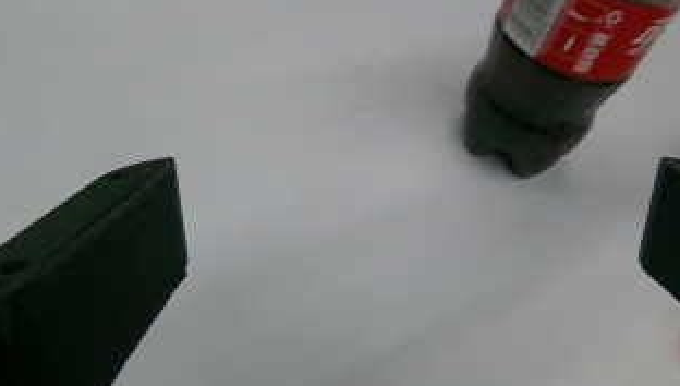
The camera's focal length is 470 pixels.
<question>Check whether the distance from the camera to the spot at [164, 49] exceeds 10 centimetres.
A) Yes
B) No</question>
<answer>A</answer>
<question>Check whether the distance from the camera to the bottle at [574, 49] exceeds 10 centimetres.
A) No
B) Yes</question>
<answer>B</answer>
<question>Check whether the distance from the camera to the spot at [471, 92] exceeds 30 centimetres.
A) Yes
B) No</question>
<answer>B</answer>
<question>Check whether the distance from the camera to the spot at [351, 273] exceeds 8 centimetres.
A) No
B) Yes</question>
<answer>B</answer>
<question>Check whether the distance from the camera to the spot at [635, 332] exceeds 28 centimetres.
A) Yes
B) No</question>
<answer>B</answer>
